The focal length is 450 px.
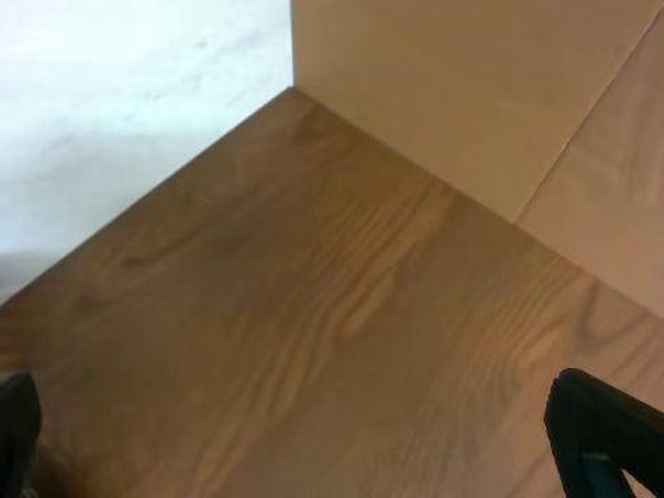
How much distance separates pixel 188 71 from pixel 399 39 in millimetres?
264

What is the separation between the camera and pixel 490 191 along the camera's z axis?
0.610 metres

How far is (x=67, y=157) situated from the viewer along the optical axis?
49.3 cm

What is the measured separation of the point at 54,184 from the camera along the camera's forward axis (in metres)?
0.501

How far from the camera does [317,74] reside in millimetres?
678

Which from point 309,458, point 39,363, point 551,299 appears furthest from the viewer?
point 551,299

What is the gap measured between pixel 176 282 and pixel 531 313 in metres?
0.443

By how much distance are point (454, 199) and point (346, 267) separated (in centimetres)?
18.7

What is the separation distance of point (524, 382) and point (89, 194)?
1.876 feet

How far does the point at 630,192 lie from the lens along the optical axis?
48.4cm

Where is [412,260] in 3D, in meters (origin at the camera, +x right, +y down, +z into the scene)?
(0.104, 0.015, 0.591)

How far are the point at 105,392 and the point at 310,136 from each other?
0.450m

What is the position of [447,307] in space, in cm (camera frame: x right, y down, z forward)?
(14.0, 7.2, 56.1)

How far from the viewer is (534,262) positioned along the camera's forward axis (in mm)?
596

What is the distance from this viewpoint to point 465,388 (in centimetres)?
51.4

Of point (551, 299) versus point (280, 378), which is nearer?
point (280, 378)

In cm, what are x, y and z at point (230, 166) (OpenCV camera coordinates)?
(-15.2, -12.2, 65.8)

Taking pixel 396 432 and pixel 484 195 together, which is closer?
pixel 396 432

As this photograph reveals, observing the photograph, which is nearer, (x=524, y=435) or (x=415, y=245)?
(x=524, y=435)

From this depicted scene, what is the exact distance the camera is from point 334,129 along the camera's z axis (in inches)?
27.55

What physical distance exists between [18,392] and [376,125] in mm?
634

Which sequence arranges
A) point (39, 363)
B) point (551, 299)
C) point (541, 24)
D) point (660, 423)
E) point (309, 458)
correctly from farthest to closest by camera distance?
point (551, 299) → point (39, 363) → point (309, 458) → point (541, 24) → point (660, 423)

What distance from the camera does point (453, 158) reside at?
0.612 metres
